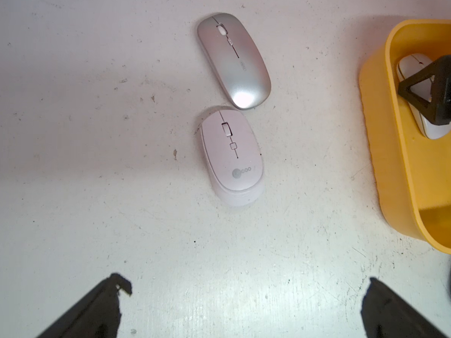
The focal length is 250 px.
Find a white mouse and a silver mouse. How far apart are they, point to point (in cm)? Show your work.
White mouse: pixel (233, 154), depth ≈ 26.2 cm
Silver mouse: pixel (230, 48), depth ≈ 29.3 cm
Difference across the image ≈ 11.4 cm
Depth difference = 29.3 - 26.2 = 3.1 cm
Straight-line distance = √(difference across the image² + depth difference²) = √(11.4² + 3.1²) = 11.8 cm
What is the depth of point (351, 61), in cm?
34.2
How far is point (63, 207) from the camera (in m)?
0.248
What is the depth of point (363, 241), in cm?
30.7
